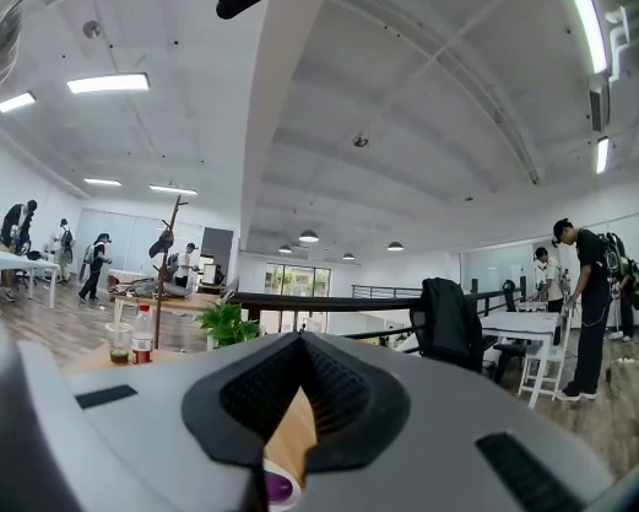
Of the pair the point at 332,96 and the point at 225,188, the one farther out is the point at 225,188.
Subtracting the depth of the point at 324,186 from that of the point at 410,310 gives -325 centimetres.
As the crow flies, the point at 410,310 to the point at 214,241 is 512 centimetres.
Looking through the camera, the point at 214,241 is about 477 centimetres away.
